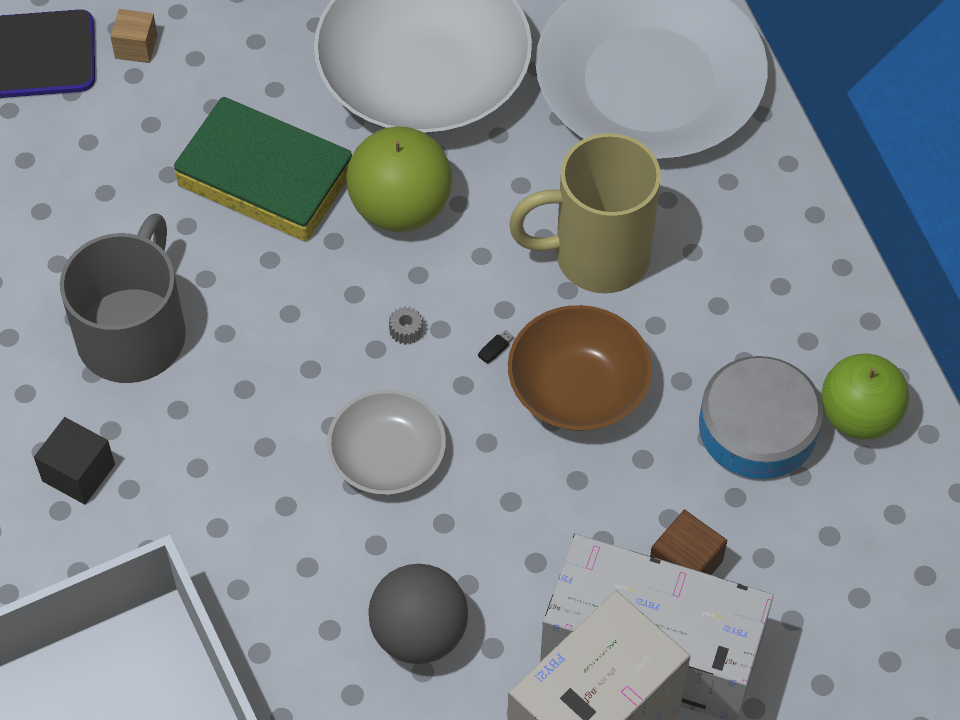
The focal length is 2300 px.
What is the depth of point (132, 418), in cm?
164.8
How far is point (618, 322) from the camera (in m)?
1.656
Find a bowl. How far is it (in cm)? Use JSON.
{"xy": [579, 367], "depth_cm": 166.5}
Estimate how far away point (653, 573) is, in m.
1.512
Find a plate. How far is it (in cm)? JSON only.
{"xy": [653, 70], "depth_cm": 180.0}
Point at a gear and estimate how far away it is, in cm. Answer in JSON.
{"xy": [406, 319], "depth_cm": 168.2}
